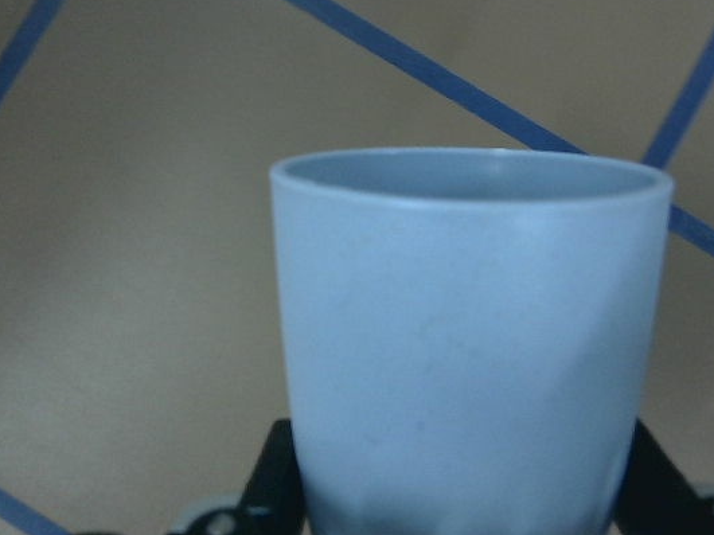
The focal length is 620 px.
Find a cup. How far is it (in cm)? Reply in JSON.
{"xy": [467, 291], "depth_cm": 11.3}
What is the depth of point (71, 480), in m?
0.251
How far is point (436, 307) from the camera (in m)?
0.115
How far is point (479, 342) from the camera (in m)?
0.116
